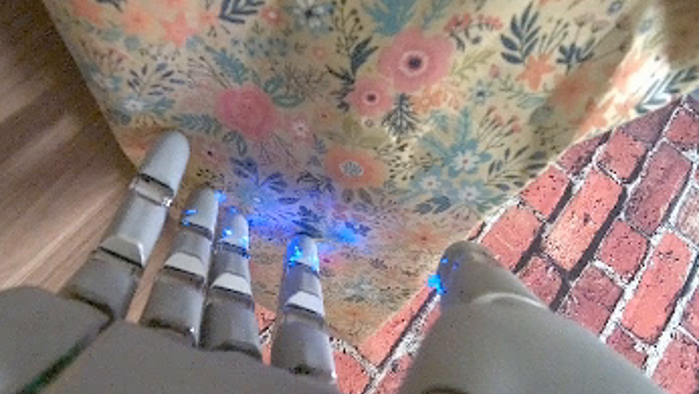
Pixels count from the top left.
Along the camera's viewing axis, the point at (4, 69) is 15cm out.
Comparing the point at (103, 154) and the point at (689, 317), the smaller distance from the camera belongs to the point at (103, 154).
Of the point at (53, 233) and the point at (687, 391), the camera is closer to the point at (53, 233).
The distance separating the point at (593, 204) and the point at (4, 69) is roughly 78cm.
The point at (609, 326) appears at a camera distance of 67cm.
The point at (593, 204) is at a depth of 76cm.
